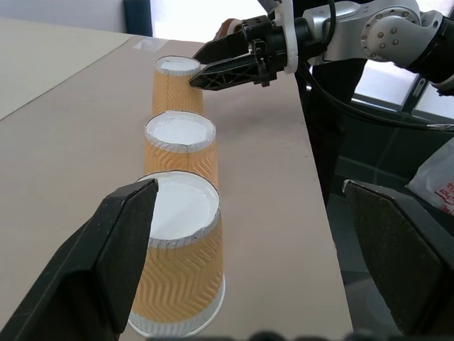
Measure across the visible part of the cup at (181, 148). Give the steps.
Physical size ≈ 5.2 cm
Edges: (145, 147), (216, 150)
Apparent size = √((216 − 145)² + (150 − 147)²) = 71 px
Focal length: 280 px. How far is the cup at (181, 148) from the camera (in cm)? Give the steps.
Distance = focal length × physical size / apparent size = 280 × 5.2 / 71 = 20.5 cm
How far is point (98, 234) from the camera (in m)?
0.065
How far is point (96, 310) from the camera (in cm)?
6.3
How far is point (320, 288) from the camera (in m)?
0.209
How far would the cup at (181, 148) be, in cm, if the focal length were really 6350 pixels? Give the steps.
Distance = focal length × physical size / apparent size = 6350 × 5.2 / 71 = 465.1 cm
